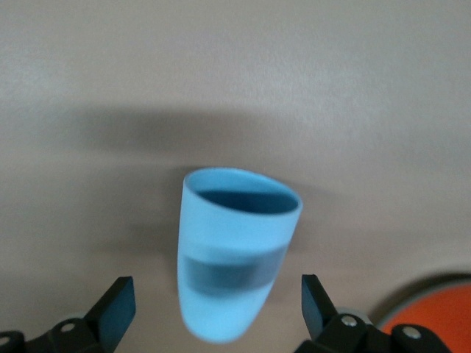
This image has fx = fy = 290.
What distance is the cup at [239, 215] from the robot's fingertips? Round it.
Approximately 4 centimeters.
